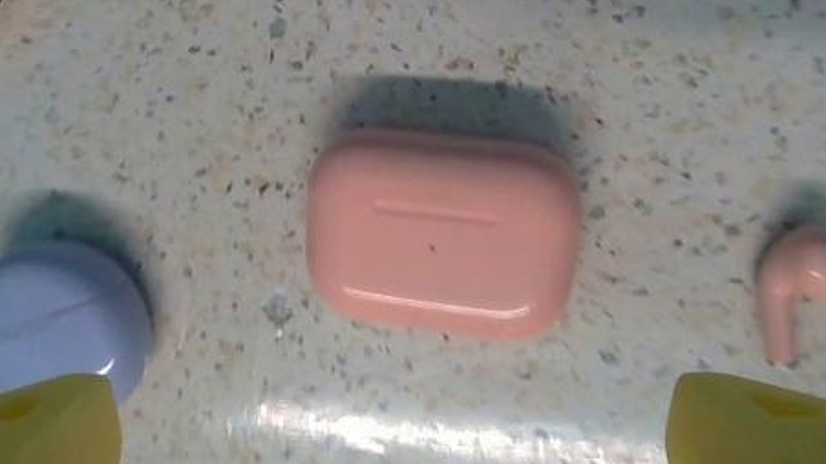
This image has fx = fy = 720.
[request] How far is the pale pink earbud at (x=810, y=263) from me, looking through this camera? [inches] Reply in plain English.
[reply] The estimated depth of the pale pink earbud at (x=810, y=263) from the camera is 5.6 inches.
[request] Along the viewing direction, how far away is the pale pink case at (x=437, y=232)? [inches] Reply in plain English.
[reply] The pale pink case at (x=437, y=232) lies at roughly 5.9 inches from the camera.
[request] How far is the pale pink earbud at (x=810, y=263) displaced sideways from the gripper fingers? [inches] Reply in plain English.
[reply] Measured sideways from the fingers, the position of the pale pink earbud at (x=810, y=263) is 3.3 inches right.
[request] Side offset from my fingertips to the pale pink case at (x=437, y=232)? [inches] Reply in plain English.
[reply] To be in line with the pale pink case at (x=437, y=232), the fingertips should slide 0.4 inches right.
